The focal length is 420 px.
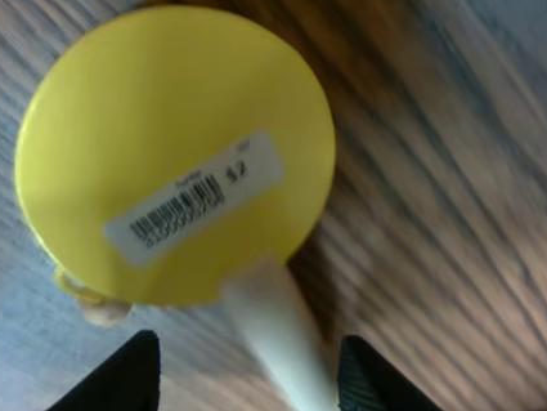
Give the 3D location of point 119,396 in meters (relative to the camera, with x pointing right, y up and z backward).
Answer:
(-0.025, -0.031, -0.067)

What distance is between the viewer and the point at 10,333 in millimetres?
109

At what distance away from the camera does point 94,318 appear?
10.3cm

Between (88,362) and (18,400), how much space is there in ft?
0.11

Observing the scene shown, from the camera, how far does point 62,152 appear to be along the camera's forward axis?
0.06 metres

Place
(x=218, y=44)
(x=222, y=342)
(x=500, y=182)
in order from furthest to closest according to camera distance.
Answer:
(x=222, y=342) → (x=500, y=182) → (x=218, y=44)

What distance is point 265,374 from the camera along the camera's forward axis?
118mm

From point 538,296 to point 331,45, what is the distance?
79mm

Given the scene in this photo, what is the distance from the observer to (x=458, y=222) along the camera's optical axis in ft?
0.30

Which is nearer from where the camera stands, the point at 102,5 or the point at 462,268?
the point at 102,5

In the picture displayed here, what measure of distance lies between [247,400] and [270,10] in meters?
0.10

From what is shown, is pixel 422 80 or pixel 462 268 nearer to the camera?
pixel 422 80

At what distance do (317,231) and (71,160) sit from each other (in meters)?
0.05

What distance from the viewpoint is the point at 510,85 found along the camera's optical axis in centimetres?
7.6

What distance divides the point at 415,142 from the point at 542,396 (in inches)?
3.62

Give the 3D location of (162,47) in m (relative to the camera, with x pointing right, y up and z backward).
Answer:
(-0.016, 0.023, -0.060)

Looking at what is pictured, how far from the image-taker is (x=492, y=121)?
0.261 feet

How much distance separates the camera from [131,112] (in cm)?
6.2

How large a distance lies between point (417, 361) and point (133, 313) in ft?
0.25

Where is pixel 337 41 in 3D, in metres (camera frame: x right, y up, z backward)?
(0.011, 0.028, -0.072)

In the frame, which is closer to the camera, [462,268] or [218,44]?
[218,44]

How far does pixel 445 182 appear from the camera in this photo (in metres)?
0.09

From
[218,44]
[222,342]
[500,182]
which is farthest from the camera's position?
[222,342]
